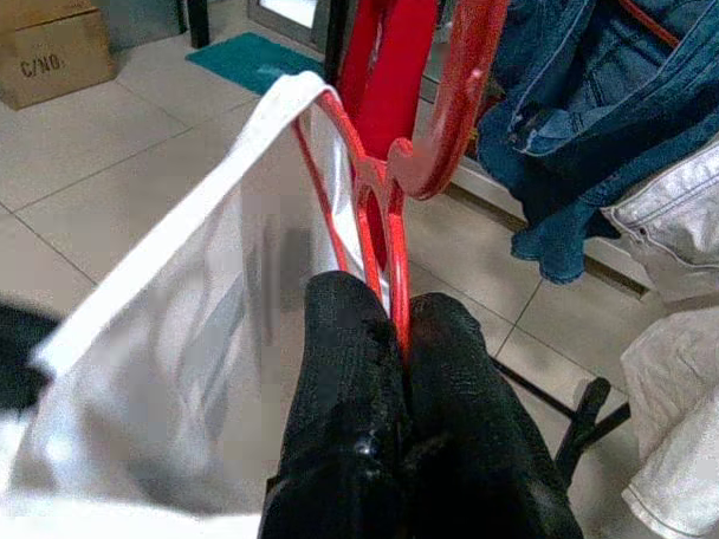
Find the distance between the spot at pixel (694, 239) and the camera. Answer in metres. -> 0.464 metres or so.
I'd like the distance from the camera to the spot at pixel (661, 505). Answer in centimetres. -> The depth is 41.2 centimetres.
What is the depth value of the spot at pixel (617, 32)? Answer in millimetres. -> Roughly 523 millimetres from the viewpoint.
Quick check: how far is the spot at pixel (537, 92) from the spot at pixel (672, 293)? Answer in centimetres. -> It comes to 27.2 centimetres.
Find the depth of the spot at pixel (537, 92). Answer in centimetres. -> Approximately 52.3 centimetres.
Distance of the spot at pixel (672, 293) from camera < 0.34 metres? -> Nope.
